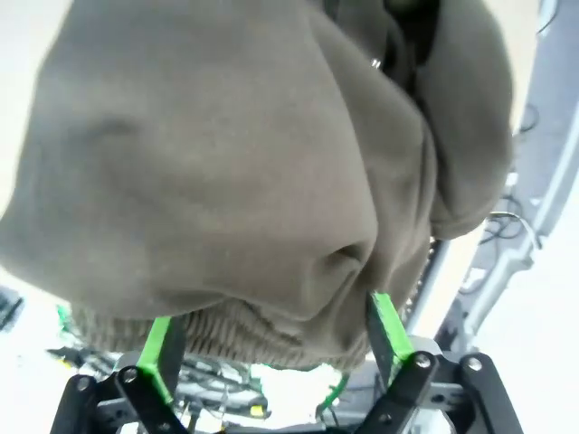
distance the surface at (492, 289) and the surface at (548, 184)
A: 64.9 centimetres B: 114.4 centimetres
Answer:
A: 64.9 centimetres
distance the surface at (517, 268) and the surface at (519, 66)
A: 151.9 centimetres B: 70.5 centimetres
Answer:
A: 151.9 centimetres
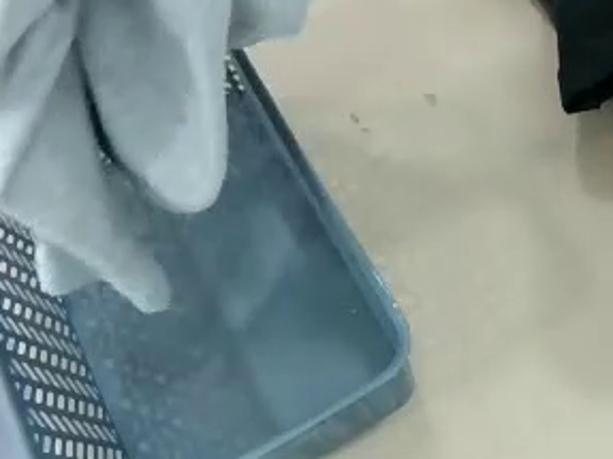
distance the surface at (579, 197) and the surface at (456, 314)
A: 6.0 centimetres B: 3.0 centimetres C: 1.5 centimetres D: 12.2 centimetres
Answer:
D: 12.2 centimetres
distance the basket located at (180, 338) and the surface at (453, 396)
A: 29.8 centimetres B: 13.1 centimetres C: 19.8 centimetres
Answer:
C: 19.8 centimetres
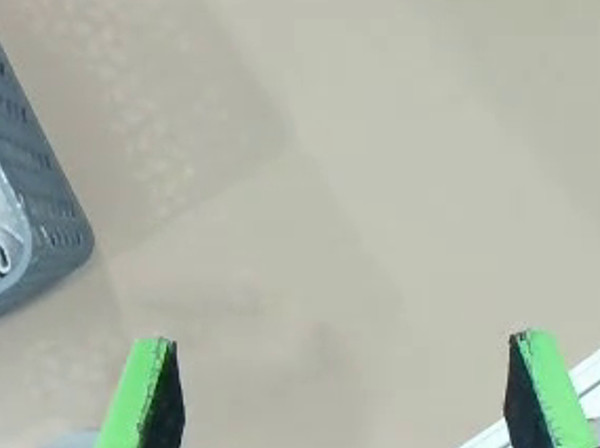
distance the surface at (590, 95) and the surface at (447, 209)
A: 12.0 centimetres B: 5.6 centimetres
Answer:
A: 12.0 centimetres
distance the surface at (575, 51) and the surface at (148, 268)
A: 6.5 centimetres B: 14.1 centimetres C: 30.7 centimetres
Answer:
C: 30.7 centimetres
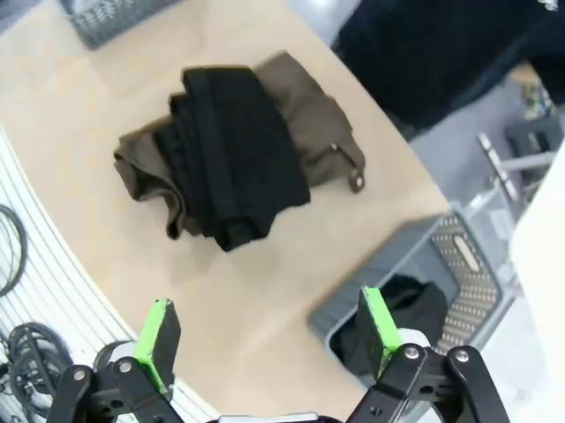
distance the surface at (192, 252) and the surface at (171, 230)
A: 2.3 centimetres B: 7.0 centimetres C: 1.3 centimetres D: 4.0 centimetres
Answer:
B: 7.0 centimetres
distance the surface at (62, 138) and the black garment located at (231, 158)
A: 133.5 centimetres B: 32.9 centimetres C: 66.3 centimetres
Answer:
B: 32.9 centimetres
